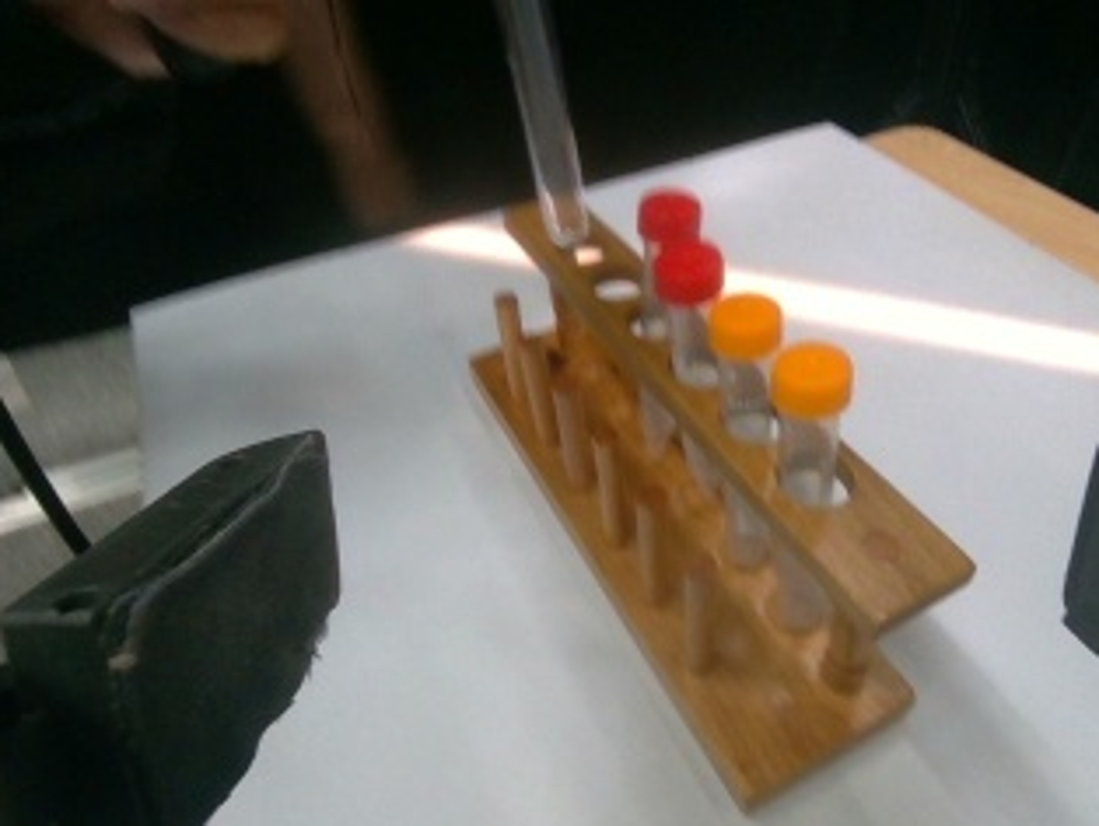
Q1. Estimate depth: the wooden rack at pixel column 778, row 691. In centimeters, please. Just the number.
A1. 24.9

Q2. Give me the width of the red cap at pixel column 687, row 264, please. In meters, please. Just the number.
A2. 0.019

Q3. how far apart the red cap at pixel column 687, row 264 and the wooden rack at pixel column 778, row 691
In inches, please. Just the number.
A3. 5.5

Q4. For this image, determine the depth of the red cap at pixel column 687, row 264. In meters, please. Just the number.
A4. 0.221

